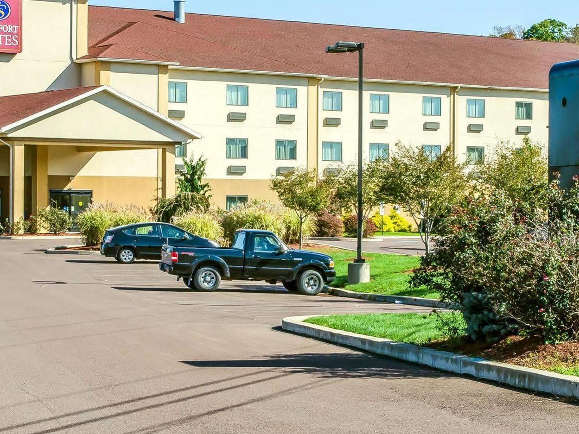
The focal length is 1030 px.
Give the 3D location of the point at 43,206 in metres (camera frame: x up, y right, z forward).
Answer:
(0.56, -13.44, 56.86)

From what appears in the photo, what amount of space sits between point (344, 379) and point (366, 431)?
9.45ft

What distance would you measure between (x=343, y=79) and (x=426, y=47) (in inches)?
413

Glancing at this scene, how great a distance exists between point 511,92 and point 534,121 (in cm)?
277

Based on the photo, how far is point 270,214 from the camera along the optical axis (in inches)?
1674

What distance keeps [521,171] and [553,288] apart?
2769cm

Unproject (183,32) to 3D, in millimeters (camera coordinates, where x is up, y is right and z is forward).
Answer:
(11716, -6728, 65625)

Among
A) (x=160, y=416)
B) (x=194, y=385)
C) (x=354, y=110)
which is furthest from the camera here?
(x=354, y=110)

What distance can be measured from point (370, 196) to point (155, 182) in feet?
76.9

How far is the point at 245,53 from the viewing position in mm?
64160

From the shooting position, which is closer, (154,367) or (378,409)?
(378,409)

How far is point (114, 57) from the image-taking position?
2297 inches

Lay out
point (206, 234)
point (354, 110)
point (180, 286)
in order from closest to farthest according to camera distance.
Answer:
1. point (180, 286)
2. point (206, 234)
3. point (354, 110)

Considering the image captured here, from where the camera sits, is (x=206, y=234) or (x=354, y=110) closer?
(x=206, y=234)

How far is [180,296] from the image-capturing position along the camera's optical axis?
2445 centimetres

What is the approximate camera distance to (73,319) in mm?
18316

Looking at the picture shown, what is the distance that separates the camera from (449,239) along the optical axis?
12758 millimetres

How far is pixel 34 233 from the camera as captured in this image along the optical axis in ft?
167

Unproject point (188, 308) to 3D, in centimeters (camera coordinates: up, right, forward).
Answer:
(-187, -206, 2121)

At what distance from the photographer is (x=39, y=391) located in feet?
35.7

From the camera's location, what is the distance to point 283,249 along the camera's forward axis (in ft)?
89.2

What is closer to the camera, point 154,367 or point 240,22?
point 154,367

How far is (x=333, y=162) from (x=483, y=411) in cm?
5594
